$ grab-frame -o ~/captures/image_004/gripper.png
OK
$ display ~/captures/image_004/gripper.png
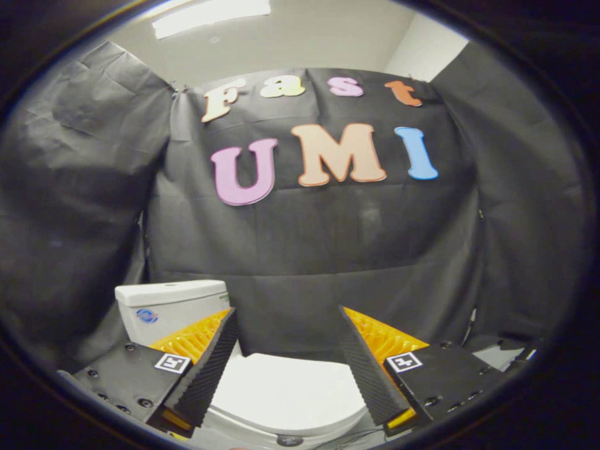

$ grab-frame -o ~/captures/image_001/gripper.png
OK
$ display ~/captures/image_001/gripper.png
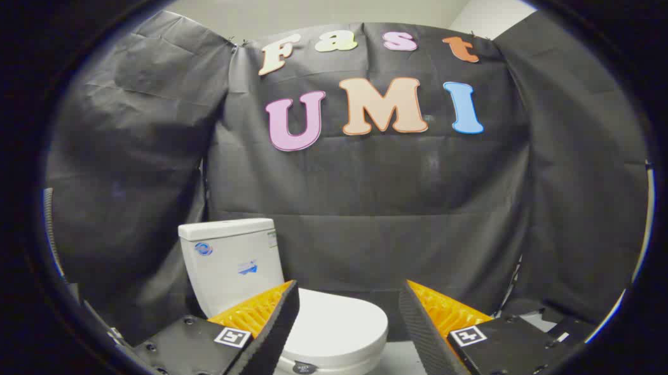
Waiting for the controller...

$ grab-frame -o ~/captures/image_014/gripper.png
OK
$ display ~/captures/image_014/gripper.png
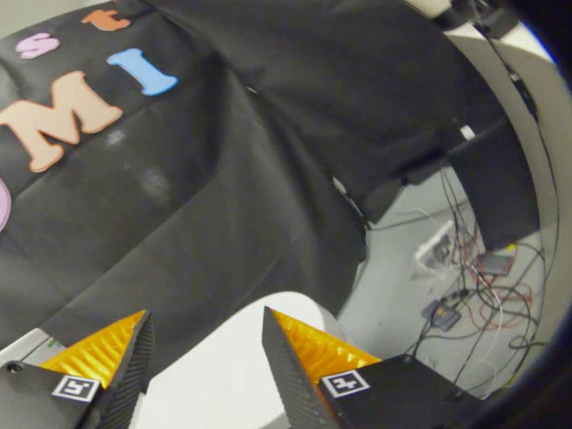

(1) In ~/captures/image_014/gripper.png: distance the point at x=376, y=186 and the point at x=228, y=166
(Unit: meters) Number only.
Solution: 0.680
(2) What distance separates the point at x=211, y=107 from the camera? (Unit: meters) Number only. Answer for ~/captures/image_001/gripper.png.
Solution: 0.857
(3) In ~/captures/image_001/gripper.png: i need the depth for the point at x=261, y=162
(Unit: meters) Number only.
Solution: 0.911
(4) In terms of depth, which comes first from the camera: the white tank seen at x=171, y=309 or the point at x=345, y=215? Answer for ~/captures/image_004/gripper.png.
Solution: white tank seen at x=171, y=309
